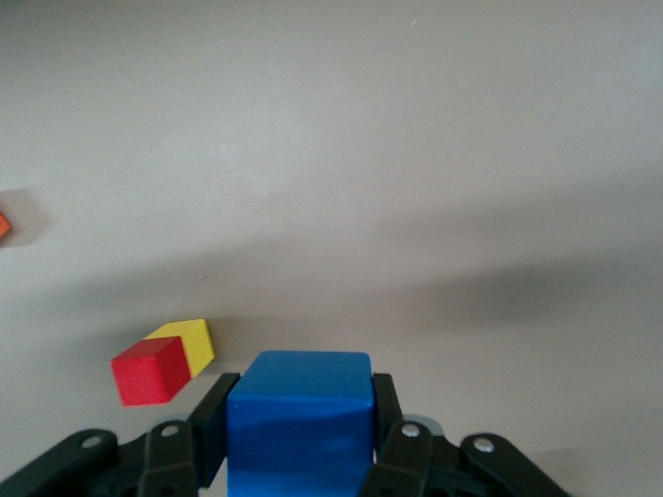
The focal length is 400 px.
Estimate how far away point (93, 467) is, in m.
0.10
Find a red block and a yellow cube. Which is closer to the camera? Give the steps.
Red block: pixel (150, 372), depth ≈ 36.4 cm
Yellow cube: pixel (194, 333), depth ≈ 43.2 cm
Comparison: 36.4 < 43.2
Closer to the camera: red block
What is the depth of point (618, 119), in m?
0.35
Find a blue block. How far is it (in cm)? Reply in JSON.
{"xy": [300, 406], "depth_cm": 13.6}
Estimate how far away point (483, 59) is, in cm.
35.9
